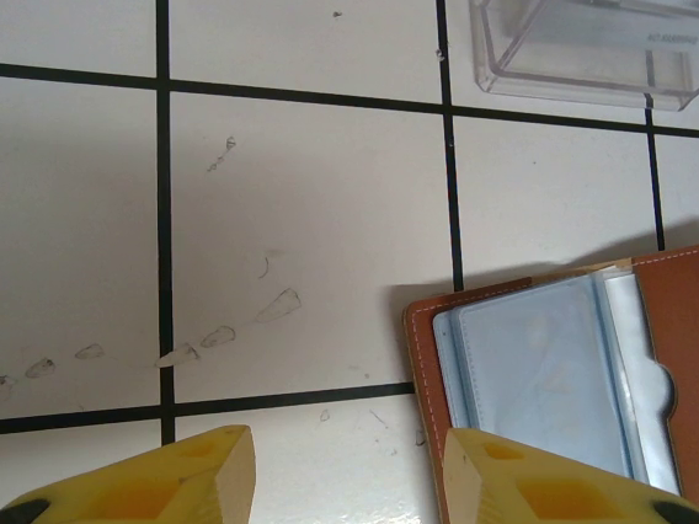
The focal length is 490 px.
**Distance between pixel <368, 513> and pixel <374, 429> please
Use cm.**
2.7 cm

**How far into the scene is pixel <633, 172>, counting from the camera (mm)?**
208 mm

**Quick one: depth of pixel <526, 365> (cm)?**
16.6 cm

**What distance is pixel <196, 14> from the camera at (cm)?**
15.7 cm

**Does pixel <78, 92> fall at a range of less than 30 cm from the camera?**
yep

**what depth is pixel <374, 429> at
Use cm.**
16.1 cm

